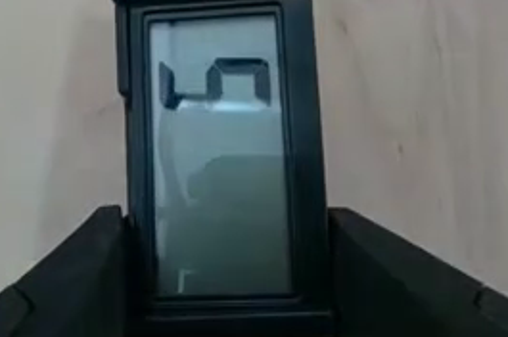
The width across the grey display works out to 2.1 centimeters.
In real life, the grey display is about 4.6 centimeters long.
